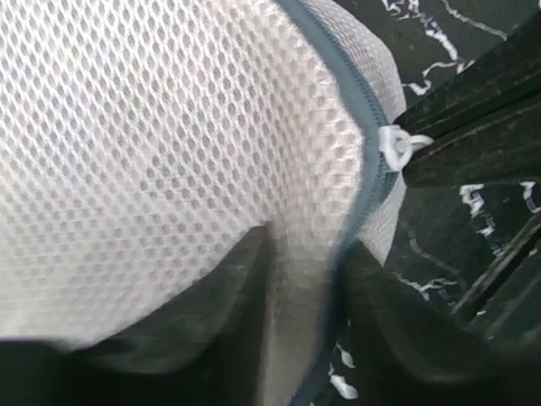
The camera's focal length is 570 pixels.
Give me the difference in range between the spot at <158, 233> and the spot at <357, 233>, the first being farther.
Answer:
0.027 metres
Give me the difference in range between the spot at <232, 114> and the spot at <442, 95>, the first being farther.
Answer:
0.021 metres
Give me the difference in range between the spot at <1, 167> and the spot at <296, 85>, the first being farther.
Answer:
0.031 metres
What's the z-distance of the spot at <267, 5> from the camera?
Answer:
0.127 metres
